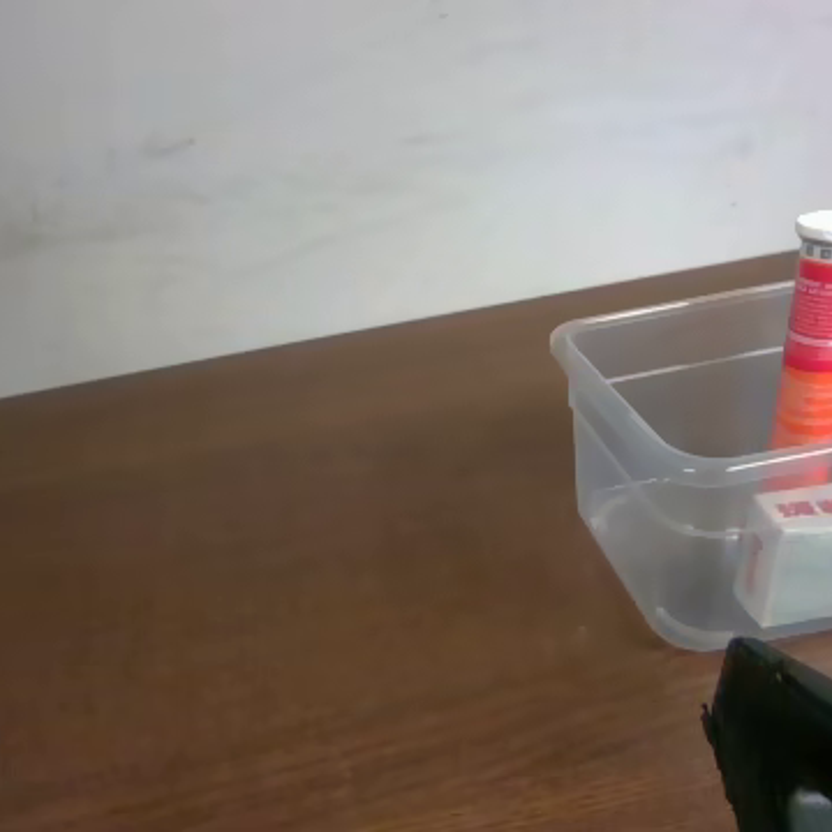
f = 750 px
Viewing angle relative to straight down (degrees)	60
